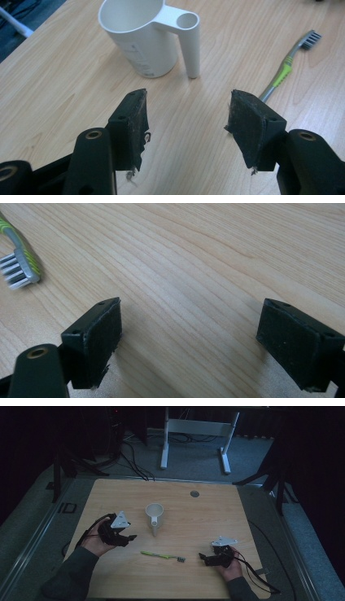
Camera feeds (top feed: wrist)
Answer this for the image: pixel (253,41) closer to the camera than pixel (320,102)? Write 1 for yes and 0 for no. 0
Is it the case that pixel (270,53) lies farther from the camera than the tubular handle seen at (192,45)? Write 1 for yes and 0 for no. 1
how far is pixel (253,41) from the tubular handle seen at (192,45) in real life 4.9 inches
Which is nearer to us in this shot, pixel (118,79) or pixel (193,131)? pixel (193,131)
